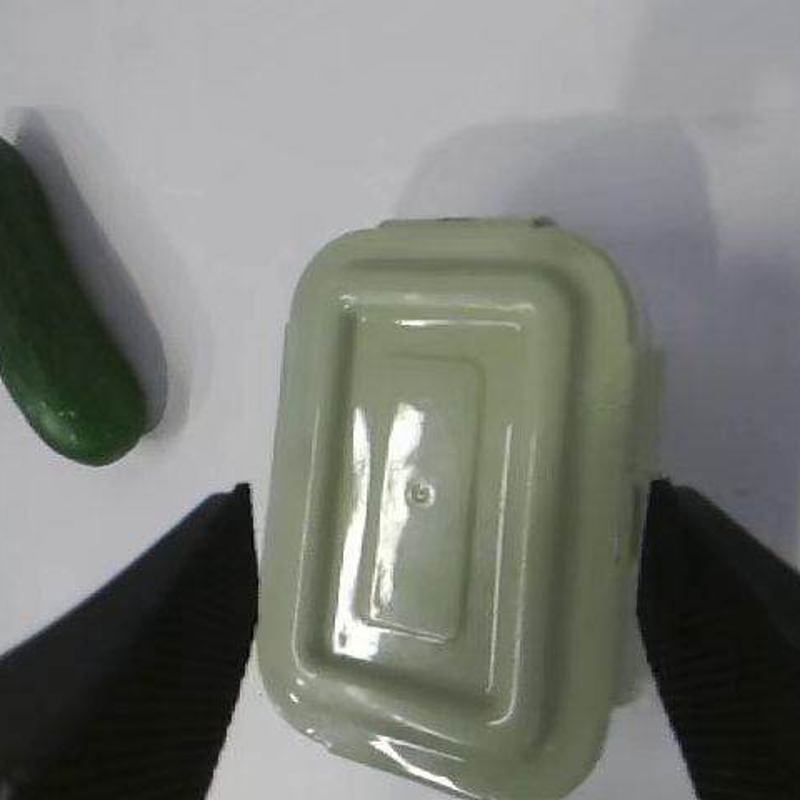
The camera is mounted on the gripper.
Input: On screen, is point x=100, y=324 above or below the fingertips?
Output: In the photo, point x=100, y=324 is above the fingertips.
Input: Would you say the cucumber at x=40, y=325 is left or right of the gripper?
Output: Left, I think.
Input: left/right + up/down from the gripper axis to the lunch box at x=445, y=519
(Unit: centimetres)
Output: It's 0.1 cm right and 4.2 cm down in the gripper's frame.
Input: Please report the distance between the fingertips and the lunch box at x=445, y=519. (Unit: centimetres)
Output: 7.8 cm in a straight line.
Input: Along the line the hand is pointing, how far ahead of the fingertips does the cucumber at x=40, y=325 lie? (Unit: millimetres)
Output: That'd be 193 mm.
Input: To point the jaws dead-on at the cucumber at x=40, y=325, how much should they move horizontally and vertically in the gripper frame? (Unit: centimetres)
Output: In the gripper's frame, pointing the fingers straight at the cucumber at x=40, y=325 calls for a shift of 14.8 cm left and 4.0 cm down.
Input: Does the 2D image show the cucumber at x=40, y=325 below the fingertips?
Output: No.
